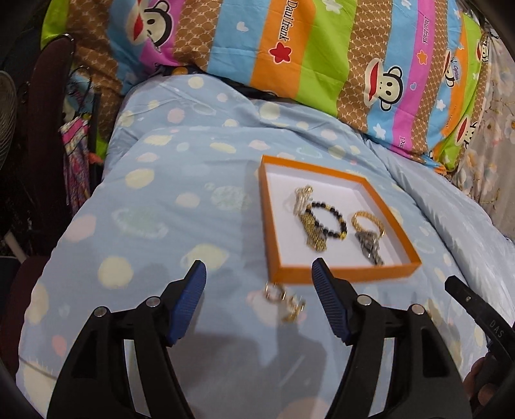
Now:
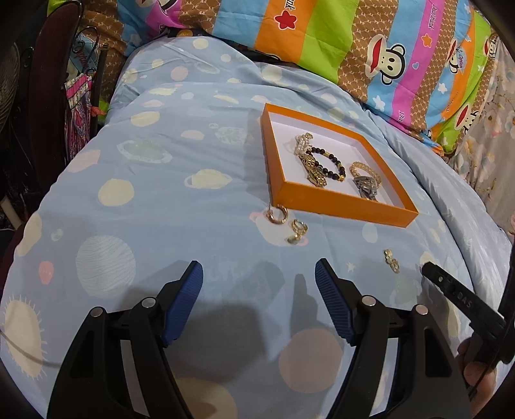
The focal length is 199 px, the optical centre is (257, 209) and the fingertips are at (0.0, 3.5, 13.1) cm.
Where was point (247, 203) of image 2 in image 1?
[244, 283]
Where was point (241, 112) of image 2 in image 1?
[238, 165]
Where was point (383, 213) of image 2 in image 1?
[384, 275]
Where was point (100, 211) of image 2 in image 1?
[101, 291]
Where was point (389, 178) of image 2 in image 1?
[392, 225]
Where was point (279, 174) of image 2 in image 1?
[275, 254]
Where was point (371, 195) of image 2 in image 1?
[374, 251]
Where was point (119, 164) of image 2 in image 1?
[115, 238]
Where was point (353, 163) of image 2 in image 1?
[355, 213]
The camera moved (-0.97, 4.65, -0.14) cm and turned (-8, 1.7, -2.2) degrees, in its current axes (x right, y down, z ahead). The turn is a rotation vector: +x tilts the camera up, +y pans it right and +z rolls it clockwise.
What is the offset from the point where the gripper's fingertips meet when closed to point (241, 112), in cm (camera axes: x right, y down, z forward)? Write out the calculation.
Match in image 1: (238, 165)
Lens distortion: too large to triangulate
Depth by eye: about 30.6 cm
Right of the camera: about -2.7 cm
Down from the camera: about -16.3 cm
From the fingertips = (right, down, depth) - fingertips = (-2.7, -16.3, 30.6) - (0.0, 3.5, 13.1) = (-2.7, -19.8, 17.5) cm
Would the fingertips close on that exact spot? no
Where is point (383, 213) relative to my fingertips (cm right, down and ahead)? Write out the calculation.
Match in image 1: (384, 275)
Lens distortion: too large to triangulate
Depth by eye: about 19.7 cm
Right of the camera: about 14.6 cm
Down from the camera: about 0.5 cm
From the fingertips = (right, down, depth) - fingertips = (14.6, 0.5, 19.7) - (0.0, 3.5, 13.1) = (14.6, -3.0, 6.6) cm
Would the fingertips close on that exact spot? no
